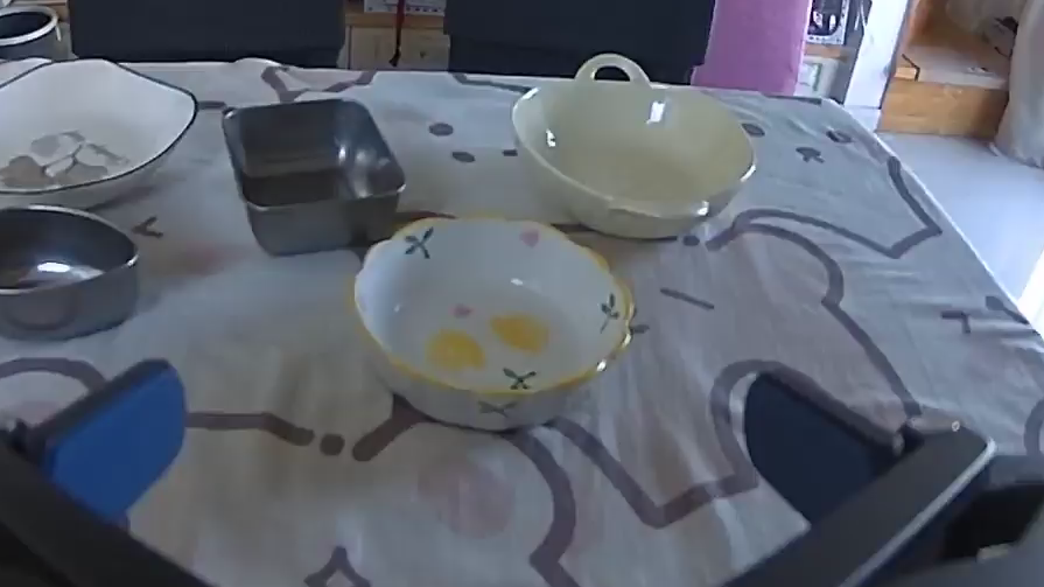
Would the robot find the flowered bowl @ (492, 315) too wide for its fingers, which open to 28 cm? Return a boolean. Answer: false
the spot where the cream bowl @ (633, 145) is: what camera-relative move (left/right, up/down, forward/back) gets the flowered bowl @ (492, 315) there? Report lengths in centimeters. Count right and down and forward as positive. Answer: [11.0, -10.2, 15.1]
